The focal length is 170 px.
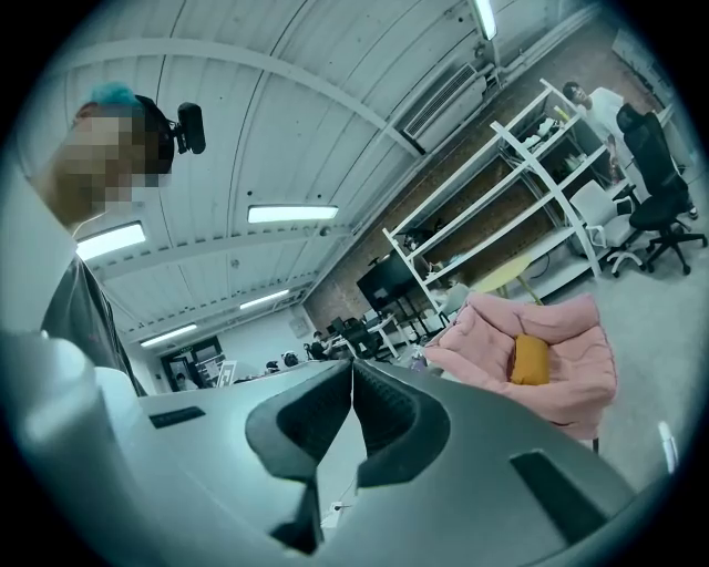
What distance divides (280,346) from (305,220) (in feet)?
14.225

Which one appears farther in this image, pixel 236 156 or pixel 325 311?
pixel 325 311

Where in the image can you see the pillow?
[531, 360]

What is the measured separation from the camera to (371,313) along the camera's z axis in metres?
3.696

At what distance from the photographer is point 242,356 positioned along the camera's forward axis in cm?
444.6

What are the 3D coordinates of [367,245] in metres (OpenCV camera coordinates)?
(0.286, -0.808, 3.778)

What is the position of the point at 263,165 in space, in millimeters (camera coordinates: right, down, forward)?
(-1009, -1271, 1507)

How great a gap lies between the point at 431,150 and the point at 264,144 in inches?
96.08

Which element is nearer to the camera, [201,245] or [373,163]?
[201,245]

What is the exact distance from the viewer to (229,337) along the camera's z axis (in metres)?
4.511

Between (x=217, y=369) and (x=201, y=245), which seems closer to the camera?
(x=201, y=245)

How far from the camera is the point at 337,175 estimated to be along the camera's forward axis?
2.266 metres

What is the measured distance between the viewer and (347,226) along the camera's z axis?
387.1 cm

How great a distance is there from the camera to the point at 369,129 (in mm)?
1732

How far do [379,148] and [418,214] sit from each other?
1.177 metres

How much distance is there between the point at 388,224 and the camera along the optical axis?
3279 mm

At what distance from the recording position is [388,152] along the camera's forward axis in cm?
229.3

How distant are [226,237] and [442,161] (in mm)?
3579
